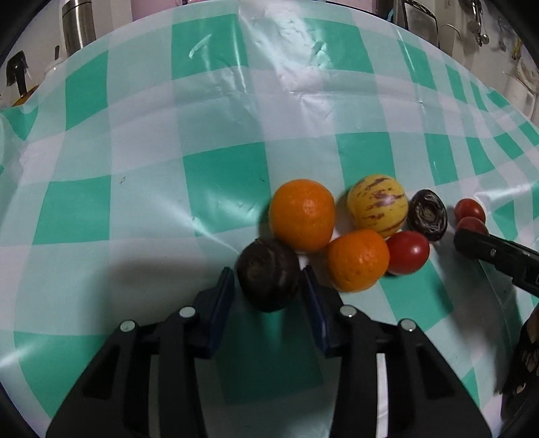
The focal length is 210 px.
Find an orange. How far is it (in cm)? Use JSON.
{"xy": [302, 207], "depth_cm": 10.7}
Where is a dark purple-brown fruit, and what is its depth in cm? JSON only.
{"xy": [268, 265], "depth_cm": 10.4}
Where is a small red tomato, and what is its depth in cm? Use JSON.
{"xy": [408, 247], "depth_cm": 10.7}
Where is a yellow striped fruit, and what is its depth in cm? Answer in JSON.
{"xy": [377, 202], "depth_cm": 11.1}
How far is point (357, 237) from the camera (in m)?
0.10
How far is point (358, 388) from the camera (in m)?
0.04
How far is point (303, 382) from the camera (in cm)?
8.7
